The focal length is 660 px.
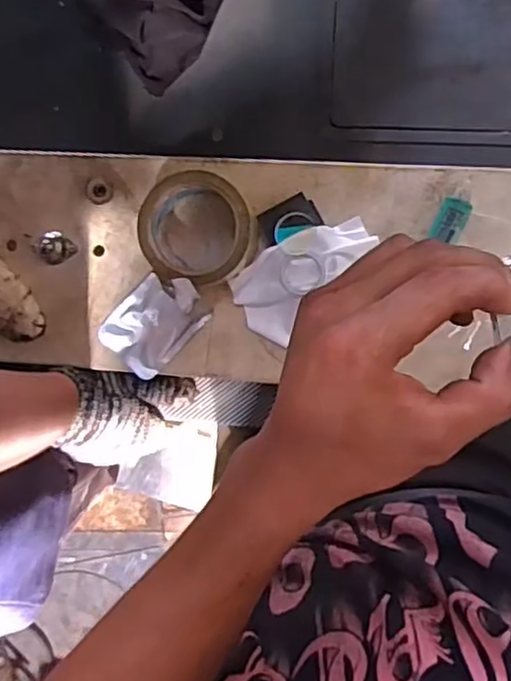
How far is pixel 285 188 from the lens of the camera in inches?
23.86

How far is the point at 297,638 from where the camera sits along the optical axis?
37.0 centimetres

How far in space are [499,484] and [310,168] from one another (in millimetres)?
323

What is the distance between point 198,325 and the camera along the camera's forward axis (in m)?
0.627

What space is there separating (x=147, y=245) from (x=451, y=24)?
0.356 metres

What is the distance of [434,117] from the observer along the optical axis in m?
0.598

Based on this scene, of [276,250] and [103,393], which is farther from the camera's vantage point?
[103,393]

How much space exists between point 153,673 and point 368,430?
0.155 meters

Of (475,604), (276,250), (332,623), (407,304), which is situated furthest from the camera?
(276,250)

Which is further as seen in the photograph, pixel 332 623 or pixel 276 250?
pixel 276 250

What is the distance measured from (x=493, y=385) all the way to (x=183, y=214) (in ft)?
1.381

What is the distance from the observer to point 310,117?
611 millimetres

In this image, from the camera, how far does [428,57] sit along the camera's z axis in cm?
60.1

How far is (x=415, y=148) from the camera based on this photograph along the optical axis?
1.961ft

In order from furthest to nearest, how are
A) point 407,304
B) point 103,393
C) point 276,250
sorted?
1. point 103,393
2. point 276,250
3. point 407,304

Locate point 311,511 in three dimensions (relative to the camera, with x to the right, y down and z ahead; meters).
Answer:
(0.025, 0.072, 0.288)

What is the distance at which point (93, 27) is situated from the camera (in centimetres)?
63.6

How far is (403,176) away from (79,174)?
311mm

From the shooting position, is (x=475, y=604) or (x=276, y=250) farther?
(x=276, y=250)

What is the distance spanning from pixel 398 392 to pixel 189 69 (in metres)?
0.480

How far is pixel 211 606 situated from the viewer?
11.87 inches

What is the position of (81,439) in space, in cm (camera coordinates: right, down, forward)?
(-16.6, 9.2, 65.1)

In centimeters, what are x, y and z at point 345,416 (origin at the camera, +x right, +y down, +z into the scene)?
(3.5, 2.8, 25.8)
